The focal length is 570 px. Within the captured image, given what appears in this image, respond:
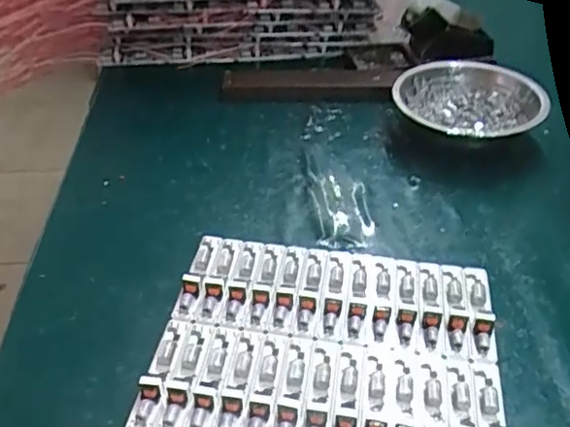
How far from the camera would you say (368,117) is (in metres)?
0.532

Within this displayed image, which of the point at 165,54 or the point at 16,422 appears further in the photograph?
the point at 165,54

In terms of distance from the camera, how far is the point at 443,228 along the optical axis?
418mm

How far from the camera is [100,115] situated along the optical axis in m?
0.565

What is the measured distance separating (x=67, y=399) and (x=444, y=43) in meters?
0.454

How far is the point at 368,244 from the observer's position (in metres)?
0.408

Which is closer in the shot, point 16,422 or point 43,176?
point 16,422

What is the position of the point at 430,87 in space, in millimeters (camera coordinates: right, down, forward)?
(135, -117, 532)

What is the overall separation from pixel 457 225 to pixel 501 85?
170mm

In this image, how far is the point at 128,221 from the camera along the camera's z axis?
43.0 centimetres

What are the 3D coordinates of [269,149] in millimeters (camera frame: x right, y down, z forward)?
(-14, -56, 502)

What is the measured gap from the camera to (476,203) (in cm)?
44.1

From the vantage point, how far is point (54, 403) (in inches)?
12.09

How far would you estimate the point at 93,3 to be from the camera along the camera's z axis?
0.559m

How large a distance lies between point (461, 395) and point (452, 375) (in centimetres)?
1.7

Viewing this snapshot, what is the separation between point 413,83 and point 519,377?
0.294m

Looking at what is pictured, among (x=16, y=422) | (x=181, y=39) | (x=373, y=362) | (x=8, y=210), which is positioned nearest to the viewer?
(x=16, y=422)

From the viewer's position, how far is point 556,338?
341 mm

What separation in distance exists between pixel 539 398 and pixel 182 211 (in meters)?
0.273

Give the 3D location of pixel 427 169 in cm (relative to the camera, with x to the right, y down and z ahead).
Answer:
(11.7, -3.6, 47.3)

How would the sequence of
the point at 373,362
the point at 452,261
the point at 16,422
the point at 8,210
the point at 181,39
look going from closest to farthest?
1. the point at 16,422
2. the point at 373,362
3. the point at 452,261
4. the point at 181,39
5. the point at 8,210

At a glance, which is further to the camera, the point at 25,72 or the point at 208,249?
the point at 25,72

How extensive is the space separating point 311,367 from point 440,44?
36.8 cm
